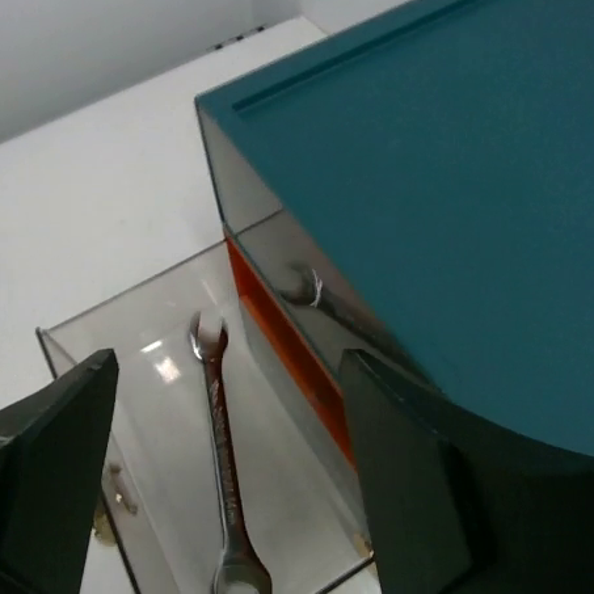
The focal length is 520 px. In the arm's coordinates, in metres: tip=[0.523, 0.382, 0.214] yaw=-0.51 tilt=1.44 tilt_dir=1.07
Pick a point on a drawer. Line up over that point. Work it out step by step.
Drawer: pixel (299, 485)
Where the gripper would land: (264, 511)
Offset right in the image ≈ 0.023 m
Offset up in the image ≈ 0.015 m
Image right, in the arm's axes = (cos(yaw), sin(yaw)) = (cos(-0.51), sin(-0.51)) = (0.873, -0.488)
Image up, in the arm's axes = (-sin(yaw), cos(yaw)) = (0.488, 0.873)
Move = offset right × image right + offset up × image up = 0.023 × (0.873, -0.488) + 0.015 × (0.488, 0.873) = (0.027, 0.002) m
Target = tip + move = (0.523, 0.382) + (0.027, 0.002) = (0.550, 0.384) m
Length of the move = √(0.027² + 0.002²) = 0.027 m
Lined up to begin with (within 0.02 m)? 0.027 ≥ 0.02, so no
